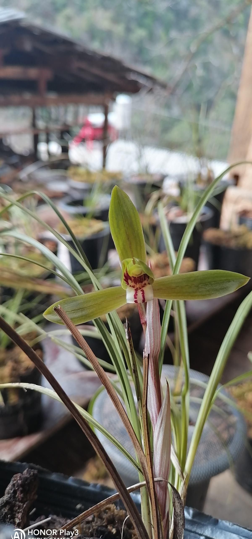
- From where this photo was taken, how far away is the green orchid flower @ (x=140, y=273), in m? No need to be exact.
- roughly 0.13 metres
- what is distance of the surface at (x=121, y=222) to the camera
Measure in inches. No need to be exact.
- roughly 5 inches
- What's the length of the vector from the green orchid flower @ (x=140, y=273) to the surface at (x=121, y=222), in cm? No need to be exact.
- roughly 2 centimetres
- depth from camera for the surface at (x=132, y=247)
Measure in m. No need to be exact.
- roughly 0.14 metres
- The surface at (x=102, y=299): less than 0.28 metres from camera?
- yes
